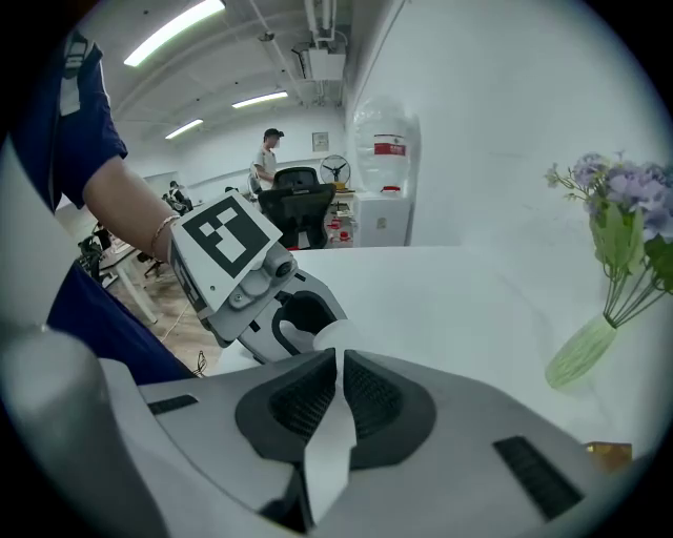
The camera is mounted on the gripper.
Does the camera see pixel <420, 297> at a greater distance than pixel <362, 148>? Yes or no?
No.

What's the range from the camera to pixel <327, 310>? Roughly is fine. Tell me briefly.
About 7 inches from the camera.

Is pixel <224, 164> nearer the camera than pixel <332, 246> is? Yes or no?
No.

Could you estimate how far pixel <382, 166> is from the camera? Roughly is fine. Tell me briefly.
Approximately 29 inches.

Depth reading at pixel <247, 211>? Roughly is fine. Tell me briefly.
Approximately 5 inches.

